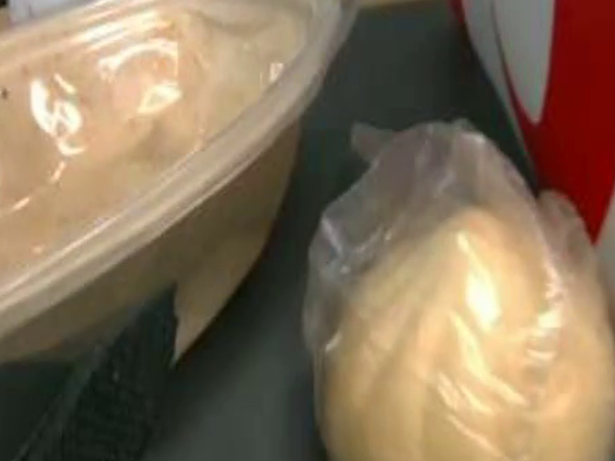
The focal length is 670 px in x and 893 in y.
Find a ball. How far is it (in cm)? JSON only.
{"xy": [469, 377], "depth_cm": 14.5}
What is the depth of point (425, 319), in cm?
14.9
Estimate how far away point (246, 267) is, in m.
0.233
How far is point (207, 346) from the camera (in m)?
0.230
